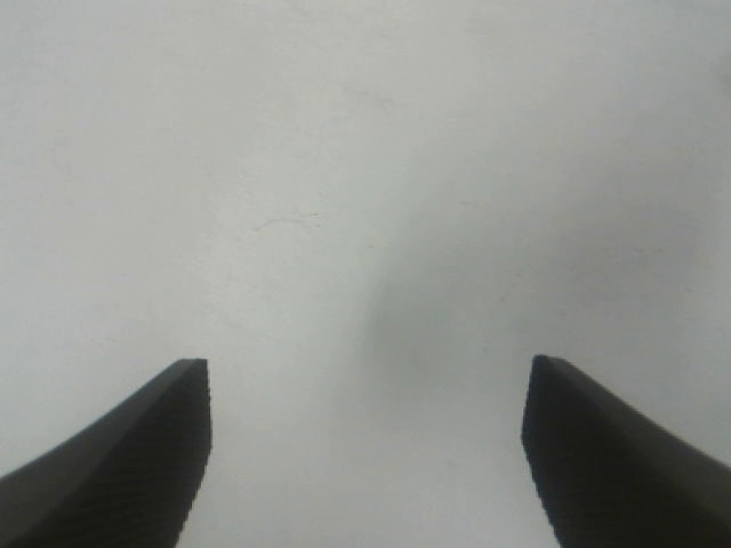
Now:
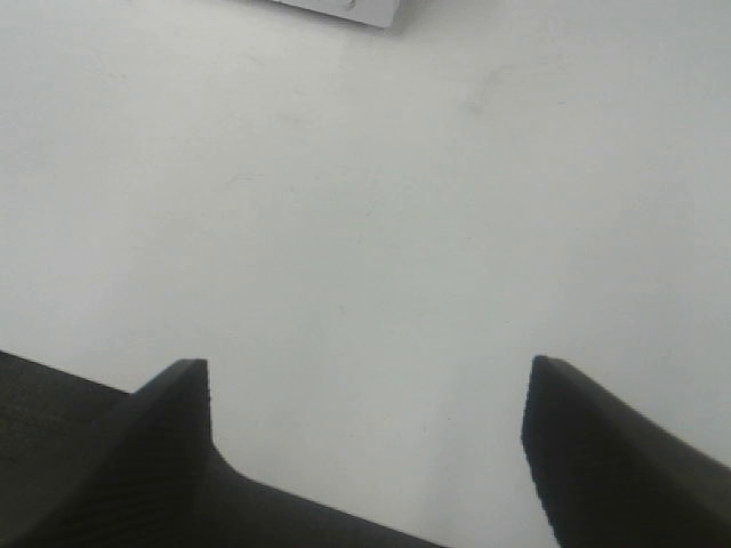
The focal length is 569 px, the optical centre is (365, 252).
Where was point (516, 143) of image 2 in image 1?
out of view
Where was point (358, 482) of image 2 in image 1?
out of view
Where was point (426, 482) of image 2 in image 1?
out of view
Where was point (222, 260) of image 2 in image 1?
[256, 381]
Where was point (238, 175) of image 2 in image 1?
[275, 222]
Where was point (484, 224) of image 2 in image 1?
[718, 334]
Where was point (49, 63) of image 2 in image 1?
out of view
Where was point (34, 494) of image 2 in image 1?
on the gripper
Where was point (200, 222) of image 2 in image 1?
[216, 309]
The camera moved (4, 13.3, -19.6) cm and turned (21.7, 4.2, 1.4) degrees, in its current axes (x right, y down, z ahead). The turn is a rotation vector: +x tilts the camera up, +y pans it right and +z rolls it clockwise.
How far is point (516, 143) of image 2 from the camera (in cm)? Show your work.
In image 1: out of view, so can't triangulate
Depth by eye ≈ 42.7 cm
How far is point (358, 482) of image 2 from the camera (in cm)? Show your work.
In image 1: out of view, so can't triangulate
Depth by eye ≈ 34.5 cm
